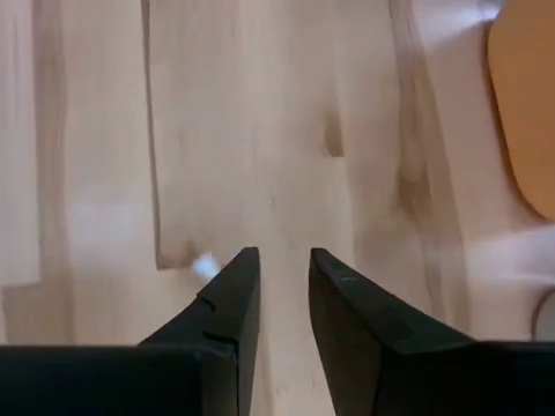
depth of the small white trinket @ 202,268
Use cm. Leave out the unit.

15.5

What depth would a depth sensor at the camera report for the surface at 356,324? Use cm. Leave out the unit.

7.2

Which has the larger depth value, the surface at 69,118 or the surface at 385,229?

surface at 385,229

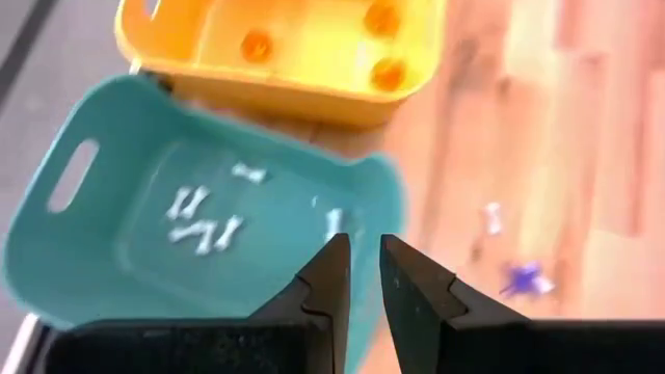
depth of the surface at 41,301
Use cm. Leave out the unit.

18.1

What depth would a depth sensor at the camera report for the teal bin @ 156,208? Use cm. Leave out the unit.

25.9

Which has the larger depth value, the surface at 329,21 or the surface at 142,132?

surface at 329,21

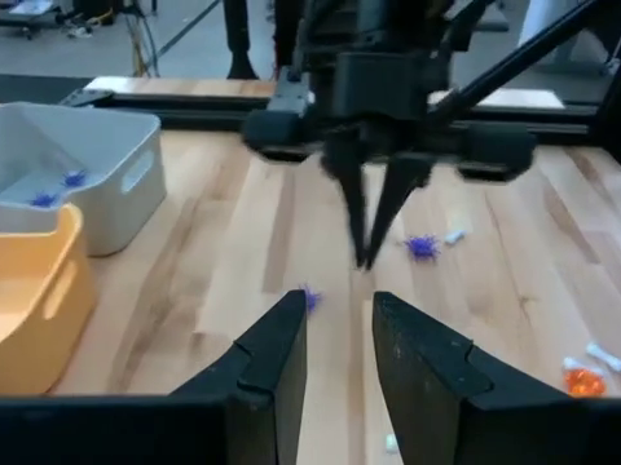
depth of the purple spider @ 423,246
Use cm. Leave out the unit.

39.6

What depth would a depth sensor at the camera report for the surface at 437,255? Use cm. Leave out the unit.

39.4

Which has the larger depth value, the surface at 610,392 or the surface at 589,189?

surface at 589,189

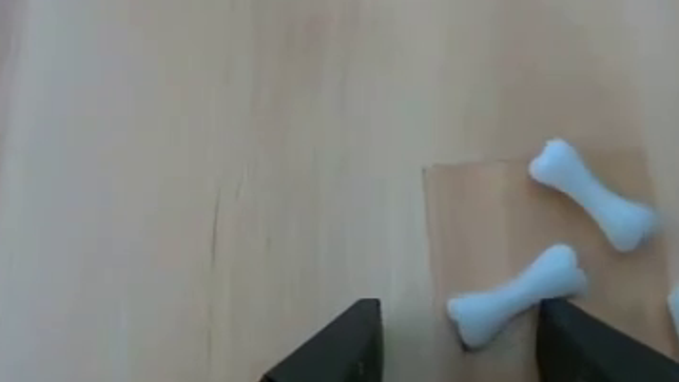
depth of the white bone @ 476,324
Use cm. Leave out the unit.

10.6

What depth would a depth sensor at the camera report for the surface at 613,59? Use cm. Leave out the unit.

12.2

Which has the larger depth value, the surface at 305,375 or the surface at 215,192?

surface at 215,192

